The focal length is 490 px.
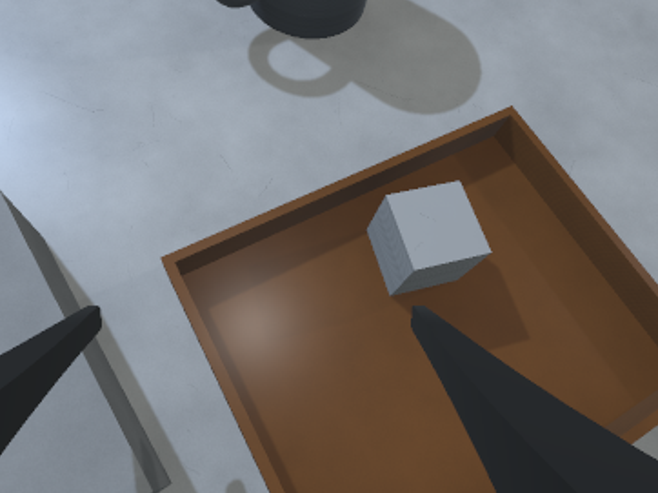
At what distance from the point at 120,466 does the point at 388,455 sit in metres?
0.115

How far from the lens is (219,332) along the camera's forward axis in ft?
0.748

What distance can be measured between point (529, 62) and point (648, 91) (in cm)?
8.1

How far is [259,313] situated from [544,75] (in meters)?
0.247

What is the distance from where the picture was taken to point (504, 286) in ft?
0.863

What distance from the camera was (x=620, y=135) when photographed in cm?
32.2

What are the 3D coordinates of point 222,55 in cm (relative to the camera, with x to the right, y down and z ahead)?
(-6.6, -11.7, 29.7)

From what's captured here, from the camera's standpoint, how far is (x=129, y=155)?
260 mm

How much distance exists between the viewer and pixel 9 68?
0.881ft

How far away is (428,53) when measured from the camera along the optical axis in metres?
0.324

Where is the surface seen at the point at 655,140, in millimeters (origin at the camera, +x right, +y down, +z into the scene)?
(205, -66, 325)

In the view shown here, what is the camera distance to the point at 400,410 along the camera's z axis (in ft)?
0.750

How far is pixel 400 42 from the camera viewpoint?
0.324 meters

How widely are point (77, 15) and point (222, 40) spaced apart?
0.297ft
